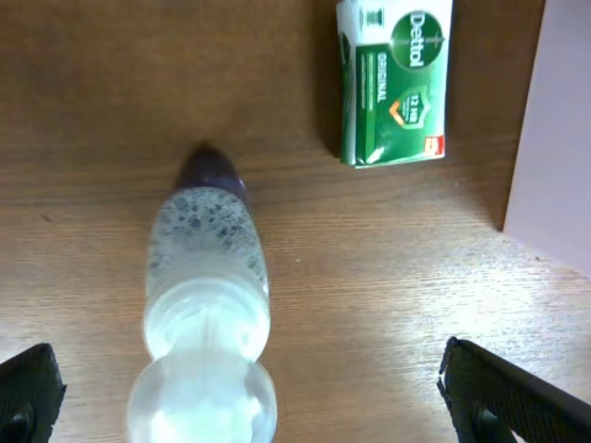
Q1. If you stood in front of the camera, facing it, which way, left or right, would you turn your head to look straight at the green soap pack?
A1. left

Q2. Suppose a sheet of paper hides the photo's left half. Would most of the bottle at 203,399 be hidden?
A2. yes

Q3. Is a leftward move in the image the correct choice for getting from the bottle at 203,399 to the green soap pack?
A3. no

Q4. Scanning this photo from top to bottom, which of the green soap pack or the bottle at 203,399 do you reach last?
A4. the bottle

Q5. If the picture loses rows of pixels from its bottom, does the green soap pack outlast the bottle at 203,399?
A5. yes

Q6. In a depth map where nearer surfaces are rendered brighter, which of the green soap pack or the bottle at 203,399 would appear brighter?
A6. the bottle

